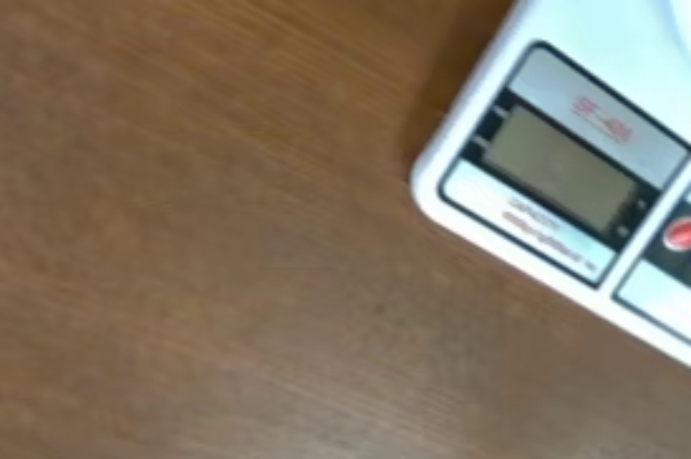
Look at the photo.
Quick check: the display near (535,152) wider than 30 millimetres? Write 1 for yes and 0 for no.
0
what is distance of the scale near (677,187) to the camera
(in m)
It's 0.267 metres away.
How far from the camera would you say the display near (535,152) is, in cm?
It's roughly 25.2 centimetres from the lens.
